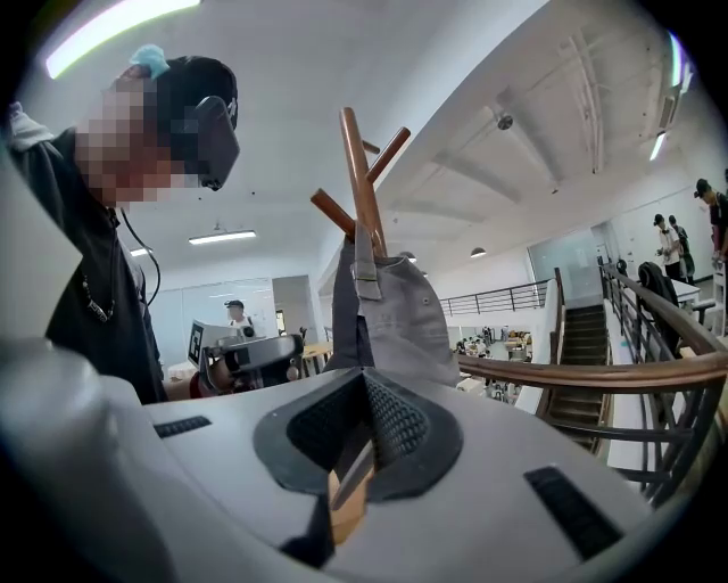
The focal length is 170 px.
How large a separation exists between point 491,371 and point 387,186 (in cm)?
124.9

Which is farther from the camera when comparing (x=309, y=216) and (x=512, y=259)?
(x=512, y=259)

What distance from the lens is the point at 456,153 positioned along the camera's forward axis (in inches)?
94.38

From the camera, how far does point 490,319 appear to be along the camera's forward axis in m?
5.670

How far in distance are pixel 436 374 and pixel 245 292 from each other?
4362 mm

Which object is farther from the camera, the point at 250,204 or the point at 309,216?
the point at 309,216

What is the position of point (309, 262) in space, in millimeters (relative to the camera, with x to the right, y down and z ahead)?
(-1333, -623, 4042)

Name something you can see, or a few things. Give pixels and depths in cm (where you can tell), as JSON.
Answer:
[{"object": "cap", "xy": [391, 314], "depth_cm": 16.6}, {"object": "curved railing", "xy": [590, 370]}, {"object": "wooden coat stand", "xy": [362, 183], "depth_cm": 22.1}]

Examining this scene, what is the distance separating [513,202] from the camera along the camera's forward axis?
3993 millimetres

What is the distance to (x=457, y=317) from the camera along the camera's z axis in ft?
23.134

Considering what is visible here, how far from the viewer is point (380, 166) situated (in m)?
0.211

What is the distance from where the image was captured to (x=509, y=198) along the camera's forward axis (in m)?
3.813

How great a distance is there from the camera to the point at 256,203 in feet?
9.526

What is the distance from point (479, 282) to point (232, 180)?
7.945 meters

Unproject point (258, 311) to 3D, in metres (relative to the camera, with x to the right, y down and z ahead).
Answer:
(-2.402, 0.526, 3.527)

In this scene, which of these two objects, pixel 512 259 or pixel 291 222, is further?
pixel 512 259

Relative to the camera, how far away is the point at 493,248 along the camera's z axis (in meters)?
5.426

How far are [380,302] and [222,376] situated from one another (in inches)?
8.83
